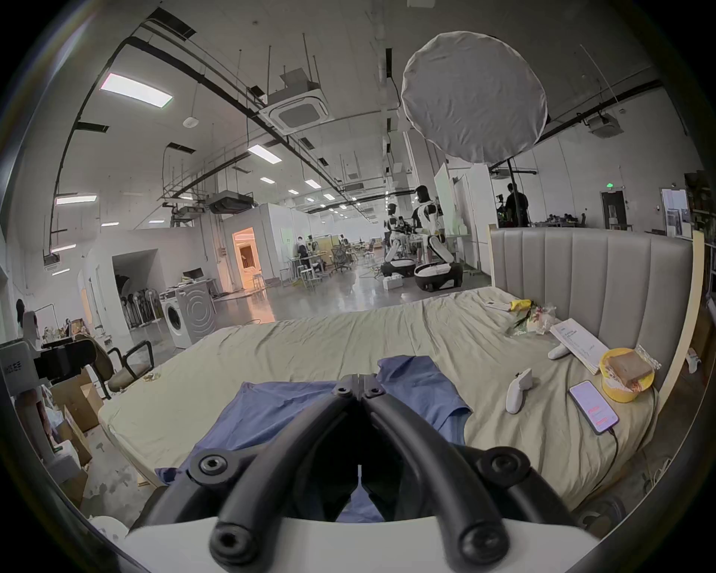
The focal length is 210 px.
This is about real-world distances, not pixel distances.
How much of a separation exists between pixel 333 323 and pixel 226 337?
70.5 cm

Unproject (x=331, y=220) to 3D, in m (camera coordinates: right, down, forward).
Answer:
(-0.958, -2.358, 7.280)

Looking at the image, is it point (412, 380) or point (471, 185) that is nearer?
point (412, 380)

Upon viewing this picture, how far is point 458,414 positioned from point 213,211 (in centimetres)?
820.8

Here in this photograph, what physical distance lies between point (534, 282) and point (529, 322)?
0.784 ft

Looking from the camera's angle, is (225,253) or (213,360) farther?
(225,253)

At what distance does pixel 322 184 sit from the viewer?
23.682ft

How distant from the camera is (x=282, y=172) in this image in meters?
6.925

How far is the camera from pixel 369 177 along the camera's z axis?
7266 mm

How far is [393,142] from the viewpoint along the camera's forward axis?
20.459 ft

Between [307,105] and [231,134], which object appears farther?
[231,134]

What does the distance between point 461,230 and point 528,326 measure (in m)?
3.364

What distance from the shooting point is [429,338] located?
74.7 cm

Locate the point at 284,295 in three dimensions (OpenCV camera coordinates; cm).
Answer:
(-181.7, 21.7, 500.7)

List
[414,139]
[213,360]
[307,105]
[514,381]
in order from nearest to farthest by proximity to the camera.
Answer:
1. [514,381]
2. [213,360]
3. [307,105]
4. [414,139]

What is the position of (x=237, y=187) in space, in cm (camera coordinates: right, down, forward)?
(-448.2, -369.5, 650.3)

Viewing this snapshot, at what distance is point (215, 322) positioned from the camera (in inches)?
101.96

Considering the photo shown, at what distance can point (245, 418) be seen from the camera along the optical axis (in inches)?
17.71

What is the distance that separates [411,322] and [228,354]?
2.961 ft

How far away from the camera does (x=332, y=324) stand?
1.105 meters

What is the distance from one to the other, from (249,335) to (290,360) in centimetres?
50.9

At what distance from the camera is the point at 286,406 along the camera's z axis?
1.649 feet

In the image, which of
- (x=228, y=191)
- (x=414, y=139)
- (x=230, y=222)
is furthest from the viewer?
(x=230, y=222)
